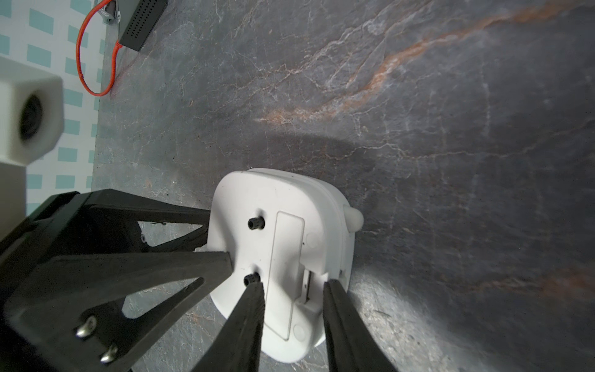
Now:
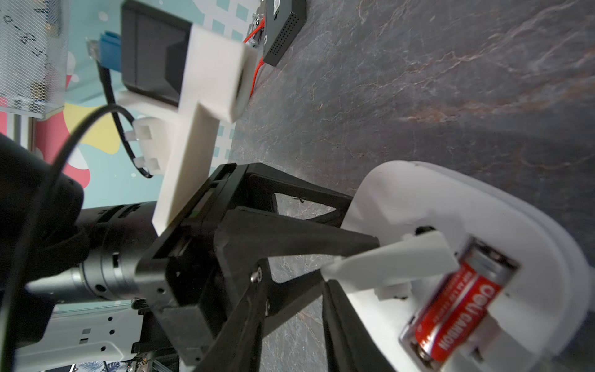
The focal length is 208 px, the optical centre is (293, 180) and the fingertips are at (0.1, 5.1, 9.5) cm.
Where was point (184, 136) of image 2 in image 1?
out of view
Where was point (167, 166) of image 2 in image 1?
out of view
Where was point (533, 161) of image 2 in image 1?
[331, 154]
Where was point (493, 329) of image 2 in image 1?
[308, 275]
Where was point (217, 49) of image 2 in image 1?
out of view
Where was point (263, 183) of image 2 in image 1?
[109, 213]
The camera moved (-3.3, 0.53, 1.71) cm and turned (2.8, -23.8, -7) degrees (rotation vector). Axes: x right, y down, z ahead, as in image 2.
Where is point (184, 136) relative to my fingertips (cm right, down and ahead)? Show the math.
Match in image 1: out of view, so can't triangulate
Depth by eye ~ 9.3 cm
Right of the camera ~ -4.8 cm
Down from the camera ~ -1.8 cm
From the fingertips = (right, down, depth) - fingertips = (-4.8, -1.8, 9.3) - (0.1, 5.1, 9.5) = (-4.9, -6.9, -0.2) cm
Between the fingers? no
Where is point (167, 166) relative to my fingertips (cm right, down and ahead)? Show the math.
Match in image 1: out of view, so can't triangulate
Depth by eye ~ 9.7 cm
Right of the camera = (x - centre x) * depth / focal length = (167 - 293) * 9.7 / 208 = -5.9 cm
Down from the camera = (y - centre y) * depth / focal length = (166 - 180) * 9.7 / 208 = -0.7 cm
From the fingertips = (right, down, depth) - fingertips = (-5.9, -0.7, 9.7) - (0.1, 5.1, 9.5) = (-6.0, -5.8, 0.2) cm
Between the fingers? no
